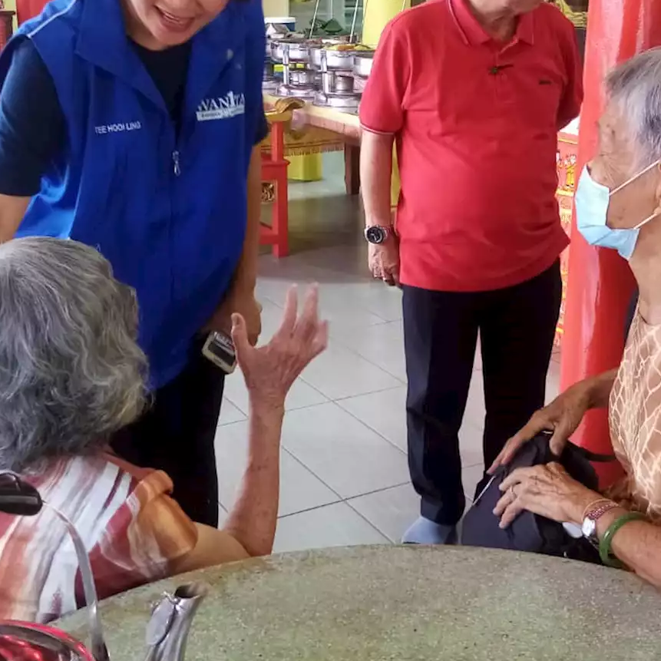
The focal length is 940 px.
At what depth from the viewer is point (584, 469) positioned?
4.83 ft

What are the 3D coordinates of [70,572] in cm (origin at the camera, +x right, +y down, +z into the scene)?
(-28, 26, 105)

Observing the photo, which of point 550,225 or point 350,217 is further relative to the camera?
point 350,217

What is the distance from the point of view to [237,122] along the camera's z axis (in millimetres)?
1758

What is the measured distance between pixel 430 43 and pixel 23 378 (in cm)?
144

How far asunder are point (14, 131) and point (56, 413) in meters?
0.62

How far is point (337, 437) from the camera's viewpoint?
3.14m

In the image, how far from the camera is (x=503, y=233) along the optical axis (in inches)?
87.4

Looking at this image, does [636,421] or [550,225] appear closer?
[636,421]

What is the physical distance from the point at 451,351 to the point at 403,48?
74 centimetres

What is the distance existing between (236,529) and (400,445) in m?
1.77

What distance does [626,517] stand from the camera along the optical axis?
4.12 ft

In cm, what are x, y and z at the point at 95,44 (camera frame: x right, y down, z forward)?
(-38, -46, 150)

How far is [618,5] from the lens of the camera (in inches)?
73.2

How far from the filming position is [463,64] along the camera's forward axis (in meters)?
2.15

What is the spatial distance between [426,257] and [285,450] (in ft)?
3.40

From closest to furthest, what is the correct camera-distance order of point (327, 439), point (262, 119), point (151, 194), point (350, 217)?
1. point (151, 194)
2. point (262, 119)
3. point (327, 439)
4. point (350, 217)

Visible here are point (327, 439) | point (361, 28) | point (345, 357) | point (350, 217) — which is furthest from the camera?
point (361, 28)

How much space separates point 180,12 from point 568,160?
2213 millimetres

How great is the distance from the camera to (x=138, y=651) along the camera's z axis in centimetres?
102

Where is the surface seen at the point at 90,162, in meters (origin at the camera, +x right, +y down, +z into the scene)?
(-0.40, -0.28, 1.55)

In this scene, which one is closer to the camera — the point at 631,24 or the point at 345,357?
the point at 631,24

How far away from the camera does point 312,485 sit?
2829mm
